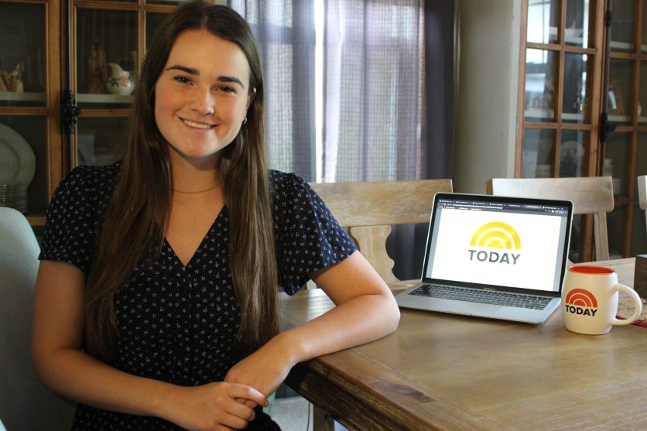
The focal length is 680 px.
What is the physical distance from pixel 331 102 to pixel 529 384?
2059mm

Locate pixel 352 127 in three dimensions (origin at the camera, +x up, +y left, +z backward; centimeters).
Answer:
(37, -12, -282)

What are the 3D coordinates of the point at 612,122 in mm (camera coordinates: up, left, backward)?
(430, -1339, -3113)

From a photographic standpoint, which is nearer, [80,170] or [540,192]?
[80,170]

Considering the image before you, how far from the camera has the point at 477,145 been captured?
309 centimetres

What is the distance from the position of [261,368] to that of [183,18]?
61cm

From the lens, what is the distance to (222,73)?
45.4 inches

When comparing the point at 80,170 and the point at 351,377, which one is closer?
the point at 351,377

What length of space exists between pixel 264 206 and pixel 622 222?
2560mm

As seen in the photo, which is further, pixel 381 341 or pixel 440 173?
pixel 440 173

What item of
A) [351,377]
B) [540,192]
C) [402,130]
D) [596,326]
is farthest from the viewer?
[402,130]

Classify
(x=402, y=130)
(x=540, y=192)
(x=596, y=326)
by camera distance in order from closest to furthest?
(x=596, y=326) → (x=540, y=192) → (x=402, y=130)

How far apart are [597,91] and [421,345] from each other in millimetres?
2447

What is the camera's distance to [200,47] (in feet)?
3.75

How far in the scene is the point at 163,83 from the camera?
1.16 m

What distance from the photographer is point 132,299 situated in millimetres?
1111

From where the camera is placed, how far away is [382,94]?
2851 millimetres

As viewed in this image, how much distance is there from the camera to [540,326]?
1.11 m

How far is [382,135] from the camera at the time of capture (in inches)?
113

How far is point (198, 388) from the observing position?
1.00 meters

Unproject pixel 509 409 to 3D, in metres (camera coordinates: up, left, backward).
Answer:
(-0.22, -0.21, -0.76)

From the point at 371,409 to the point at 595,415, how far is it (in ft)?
0.84

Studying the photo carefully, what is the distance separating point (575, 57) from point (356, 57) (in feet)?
3.36
